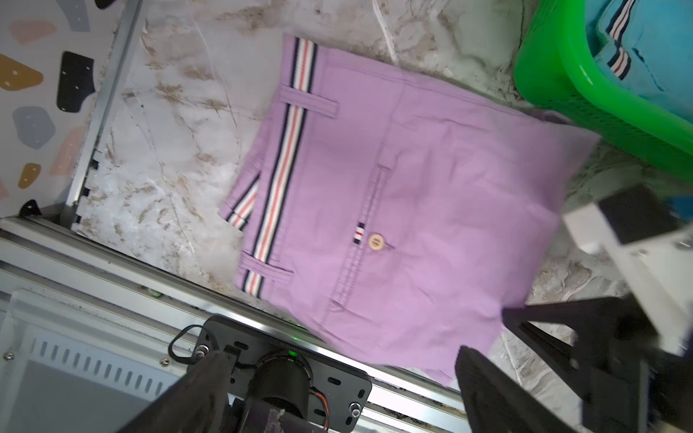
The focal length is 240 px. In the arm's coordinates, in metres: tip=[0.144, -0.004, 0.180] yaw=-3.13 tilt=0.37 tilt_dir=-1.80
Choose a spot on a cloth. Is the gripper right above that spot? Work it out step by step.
Cloth: at (402, 182)
Spot straight below the gripper: (329, 257)
Error right in the picture: about 0.070 m
Error up in the picture: about 0.068 m
Picture right, in the arm's axes = (cos(yaw), sin(yaw)) = (cos(-3.13), sin(-3.13)) = (-1.000, -0.012)
Picture up, in the arm's axes = (-sin(yaw), cos(yaw)) = (0.012, -1.000)
Move = error right * picture right + error up * picture up = 0.070 * (-1.000, -0.012) + 0.068 * (0.012, -1.000) = (-0.069, -0.069) m
Goal = tip + move = (0.144, -0.004) + (-0.069, -0.069) = (0.075, -0.073) m
Length of the move = sqrt((-0.069)^2 + (-0.069)^2) = 0.098 m
Lined up (within 0.02 m)? 0.098 >= 0.02, so no
